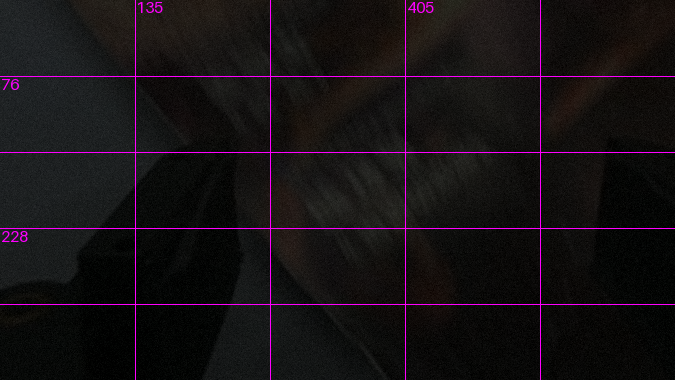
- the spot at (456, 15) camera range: 15 cm
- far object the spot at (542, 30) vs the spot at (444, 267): the spot at (542, 30)
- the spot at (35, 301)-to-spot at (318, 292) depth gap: 5 cm
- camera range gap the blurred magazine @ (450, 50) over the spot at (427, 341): 3 cm
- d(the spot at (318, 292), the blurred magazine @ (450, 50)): 6 cm
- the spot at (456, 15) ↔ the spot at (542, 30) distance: 2 cm
